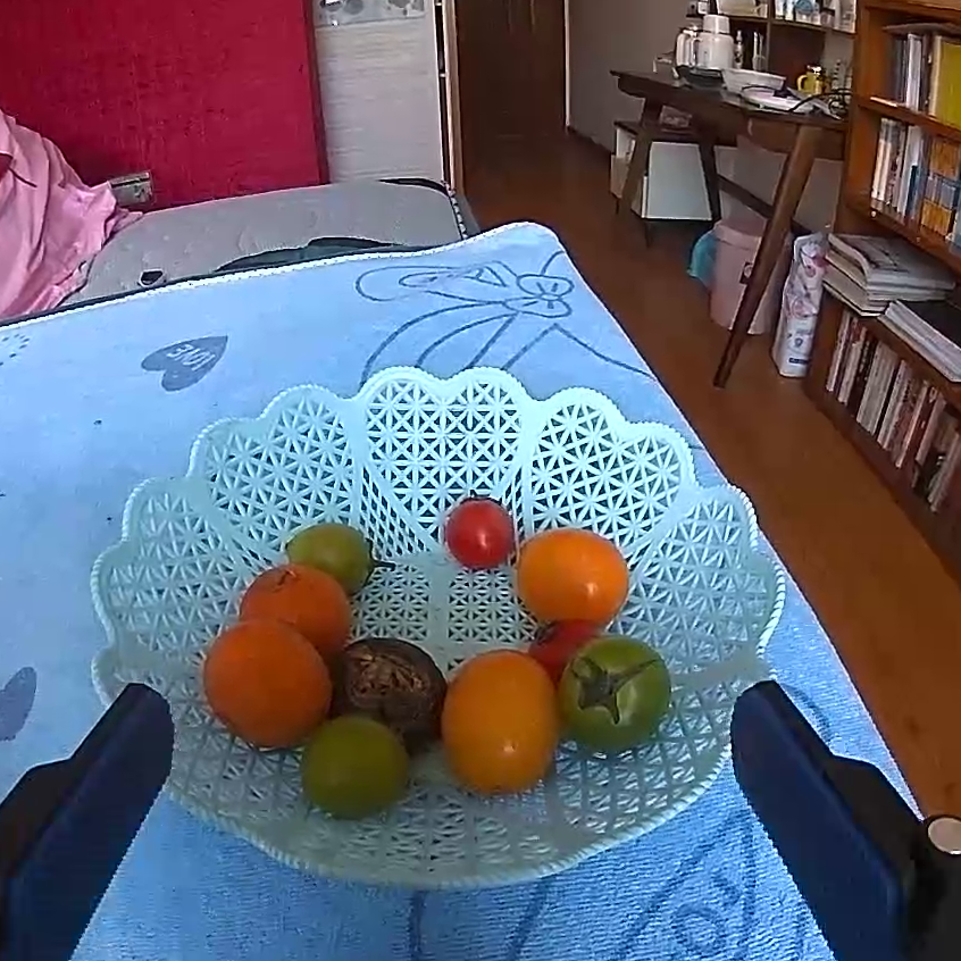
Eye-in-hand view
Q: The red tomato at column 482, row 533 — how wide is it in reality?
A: Approximately 28 millimeters
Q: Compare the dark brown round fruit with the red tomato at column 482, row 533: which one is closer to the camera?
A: The dark brown round fruit
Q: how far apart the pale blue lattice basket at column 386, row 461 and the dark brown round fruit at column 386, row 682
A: Approximately 117 millimeters
